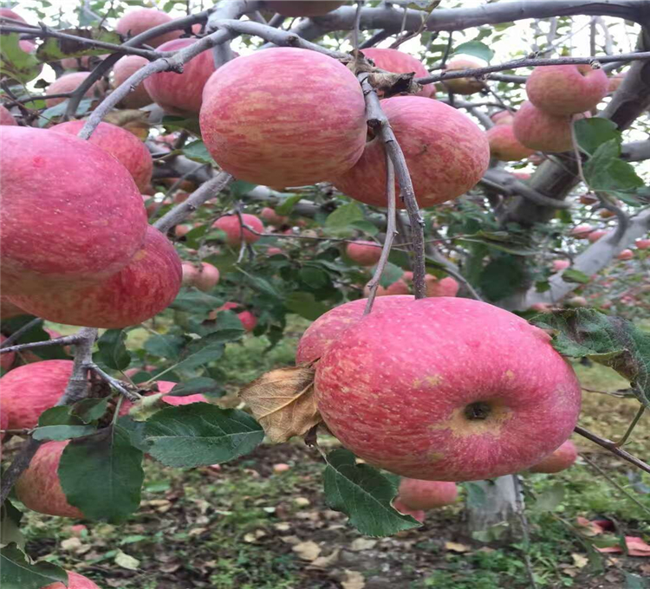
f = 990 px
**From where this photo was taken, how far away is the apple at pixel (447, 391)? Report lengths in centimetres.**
Roughly 33.3 cm

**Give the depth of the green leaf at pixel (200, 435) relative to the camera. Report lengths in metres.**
Roughly 0.383 m

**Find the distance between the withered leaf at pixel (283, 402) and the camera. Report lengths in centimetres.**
Roughly 36.8 cm

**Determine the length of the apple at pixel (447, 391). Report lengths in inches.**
Roughly 3.6 in

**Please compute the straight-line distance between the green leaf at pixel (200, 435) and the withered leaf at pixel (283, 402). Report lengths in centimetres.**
Roughly 3.9 cm

